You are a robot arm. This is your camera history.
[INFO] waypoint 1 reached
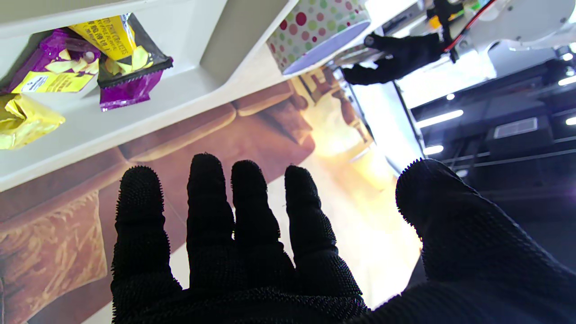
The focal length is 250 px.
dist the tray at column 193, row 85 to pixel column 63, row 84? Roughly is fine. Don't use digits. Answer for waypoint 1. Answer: one hundred fifty-four millimetres
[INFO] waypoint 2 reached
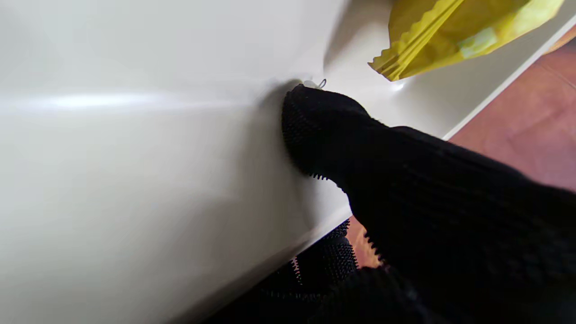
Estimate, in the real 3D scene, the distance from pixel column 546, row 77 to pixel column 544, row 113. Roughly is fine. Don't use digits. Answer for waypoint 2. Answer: ninety-two millimetres
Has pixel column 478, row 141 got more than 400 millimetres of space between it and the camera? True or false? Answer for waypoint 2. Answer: true
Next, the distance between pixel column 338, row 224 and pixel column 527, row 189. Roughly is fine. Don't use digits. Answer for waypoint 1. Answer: two thousand eight hundred fifty-six millimetres
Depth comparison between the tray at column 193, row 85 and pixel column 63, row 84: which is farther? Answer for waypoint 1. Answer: the tray at column 193, row 85
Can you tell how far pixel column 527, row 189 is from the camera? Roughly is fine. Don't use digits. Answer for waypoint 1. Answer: two thousand five hundred ninety-one millimetres
